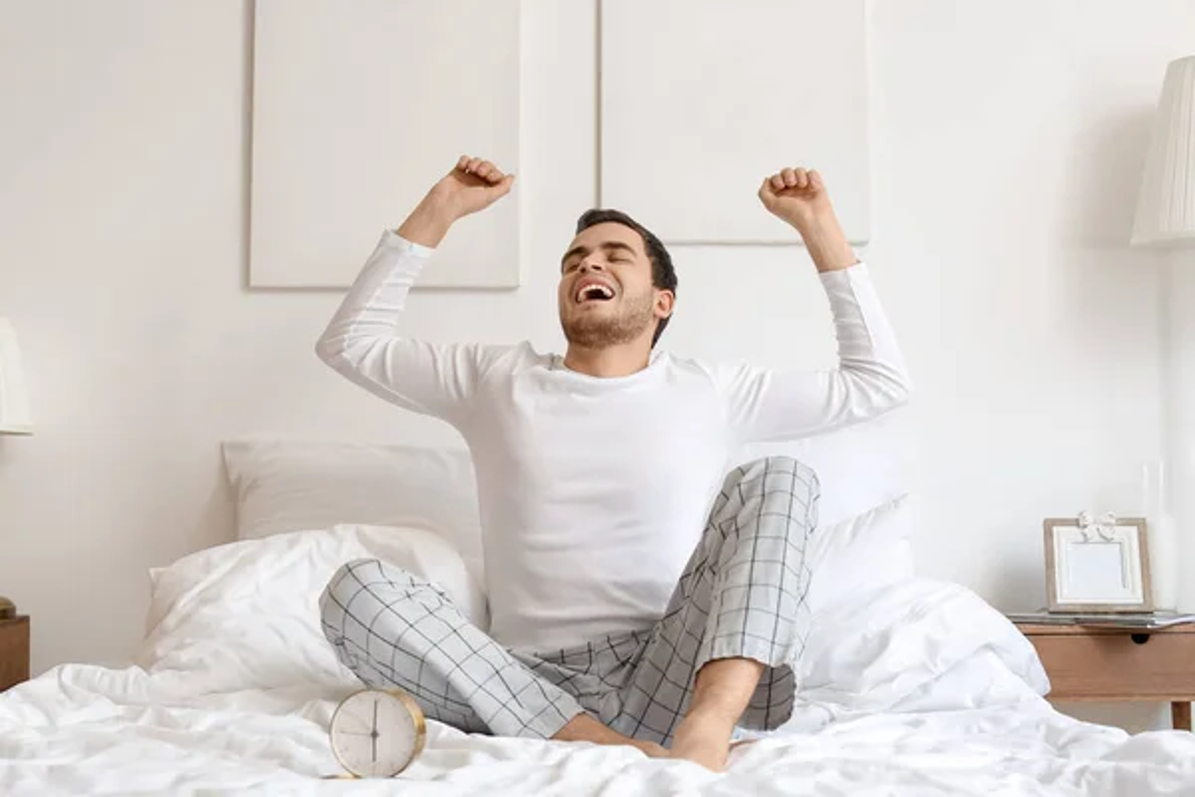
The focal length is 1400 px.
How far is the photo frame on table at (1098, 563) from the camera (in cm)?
267.2
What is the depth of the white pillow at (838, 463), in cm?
268.8
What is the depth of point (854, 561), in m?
2.449
